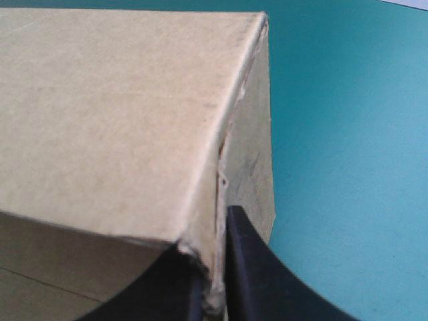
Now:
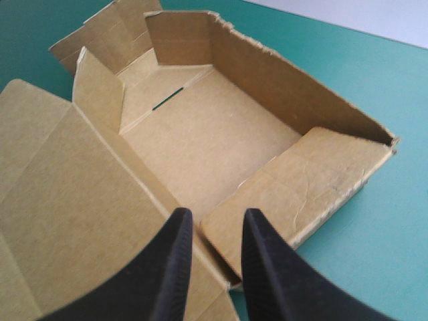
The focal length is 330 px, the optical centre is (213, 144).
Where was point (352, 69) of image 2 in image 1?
[412, 34]
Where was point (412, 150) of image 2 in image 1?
out of view
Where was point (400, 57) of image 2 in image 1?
out of view
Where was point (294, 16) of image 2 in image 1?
out of view
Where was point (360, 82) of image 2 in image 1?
[425, 51]
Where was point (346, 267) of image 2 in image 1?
out of view
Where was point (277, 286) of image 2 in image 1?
on the gripper
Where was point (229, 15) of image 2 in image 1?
out of view
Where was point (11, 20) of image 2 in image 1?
out of view
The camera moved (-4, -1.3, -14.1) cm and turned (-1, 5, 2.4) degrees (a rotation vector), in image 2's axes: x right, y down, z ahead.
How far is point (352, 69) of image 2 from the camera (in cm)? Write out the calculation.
Match in image 1: (412, 34)
Lens distortion: small
Corrected for the turn = (412, 34) rotated by (1, -5, -2.4) degrees = (371, 25)
Disparity in y = 25 - 69 = -44 px
Pixels from centre = 25 - 144 = -119 px
Depth = (focal length × move down - pixels from centre × move ahead) / disparity = (330 × (-1.3) - (-119) × (-14.1)) / (-44) = (-429 - 1677.9) / (-44) = -2106.9 / (-44) = 47.9 cm
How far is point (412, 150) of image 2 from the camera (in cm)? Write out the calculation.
Match in image 1: out of view, so can't triangulate
Estimated depth ≈ 40.4 cm
